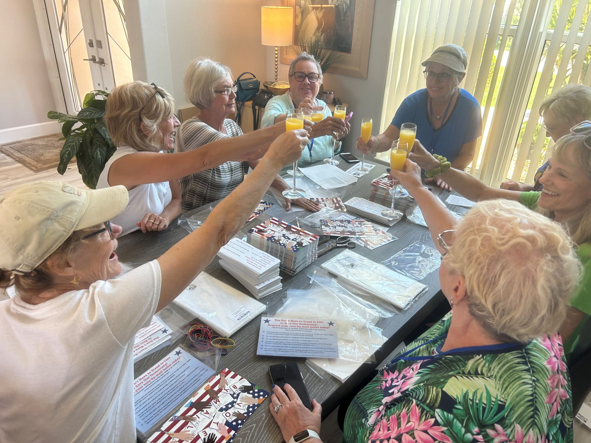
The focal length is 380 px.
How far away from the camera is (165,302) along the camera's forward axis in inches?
38.5

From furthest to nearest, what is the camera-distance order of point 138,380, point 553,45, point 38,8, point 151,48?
point 38,8 > point 151,48 > point 553,45 > point 138,380

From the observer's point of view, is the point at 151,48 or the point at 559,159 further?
the point at 151,48

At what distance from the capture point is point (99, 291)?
2.86 feet

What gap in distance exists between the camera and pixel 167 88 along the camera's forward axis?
422 cm

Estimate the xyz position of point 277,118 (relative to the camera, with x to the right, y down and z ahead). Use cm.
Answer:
(-13, -73, 270)

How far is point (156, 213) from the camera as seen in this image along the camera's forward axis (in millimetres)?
1951

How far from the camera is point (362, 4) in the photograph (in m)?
3.94

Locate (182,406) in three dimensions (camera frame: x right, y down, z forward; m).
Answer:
(-0.31, 0.51, 1.05)

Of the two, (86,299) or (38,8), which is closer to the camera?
(86,299)

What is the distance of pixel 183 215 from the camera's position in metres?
1.99

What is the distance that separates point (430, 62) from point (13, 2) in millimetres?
5481

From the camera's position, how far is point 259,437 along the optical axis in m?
0.99

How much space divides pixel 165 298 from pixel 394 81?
12.3ft

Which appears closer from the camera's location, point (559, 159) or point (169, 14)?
point (559, 159)

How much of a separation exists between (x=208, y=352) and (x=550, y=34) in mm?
3494

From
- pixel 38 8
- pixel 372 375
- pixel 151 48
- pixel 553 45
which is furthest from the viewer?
pixel 38 8

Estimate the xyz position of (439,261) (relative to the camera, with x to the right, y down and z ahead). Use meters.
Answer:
(0.64, 0.18, 1.71)

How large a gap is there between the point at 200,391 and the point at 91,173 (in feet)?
4.95

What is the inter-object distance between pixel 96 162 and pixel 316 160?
1494 mm

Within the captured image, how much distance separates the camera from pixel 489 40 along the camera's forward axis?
3.28m

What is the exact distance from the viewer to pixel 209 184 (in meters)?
2.32

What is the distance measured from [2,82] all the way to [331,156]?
16.5 feet
